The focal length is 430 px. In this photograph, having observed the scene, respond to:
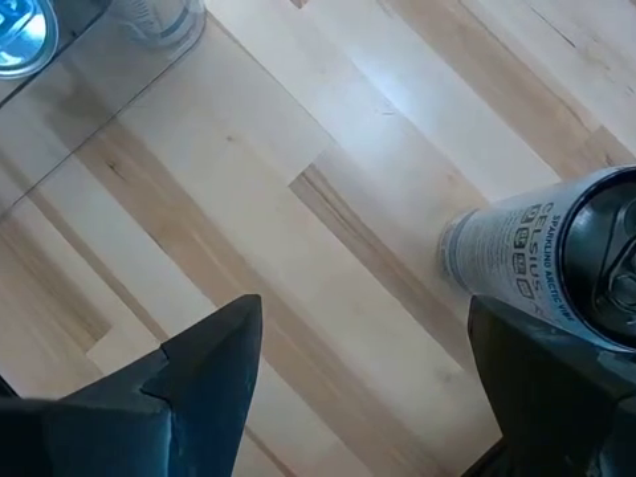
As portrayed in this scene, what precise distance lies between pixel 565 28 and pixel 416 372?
0.796ft

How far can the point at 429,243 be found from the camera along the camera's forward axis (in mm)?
278

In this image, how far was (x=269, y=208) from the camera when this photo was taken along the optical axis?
11.23 inches

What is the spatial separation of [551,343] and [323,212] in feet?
0.70

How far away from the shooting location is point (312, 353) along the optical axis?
0.924ft

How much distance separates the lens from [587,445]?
6.4 centimetres

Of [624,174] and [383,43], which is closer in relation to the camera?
[624,174]

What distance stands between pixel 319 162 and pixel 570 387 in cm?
23.1

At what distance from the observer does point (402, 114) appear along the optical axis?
11.04 inches

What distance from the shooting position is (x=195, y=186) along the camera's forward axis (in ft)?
0.95

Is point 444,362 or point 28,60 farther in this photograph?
point 444,362

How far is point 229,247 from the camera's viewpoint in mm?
286

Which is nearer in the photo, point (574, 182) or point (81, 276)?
point (574, 182)

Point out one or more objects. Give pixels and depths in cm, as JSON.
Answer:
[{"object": "grey can", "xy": [583, 252], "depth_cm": 12.5}]

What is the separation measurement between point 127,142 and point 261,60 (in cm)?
10.6

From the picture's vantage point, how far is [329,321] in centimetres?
28.1

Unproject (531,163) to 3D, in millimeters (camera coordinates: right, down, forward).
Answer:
(138, -48, 274)

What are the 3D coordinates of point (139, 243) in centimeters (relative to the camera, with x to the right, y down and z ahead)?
(-11.9, 0.3, 29.0)
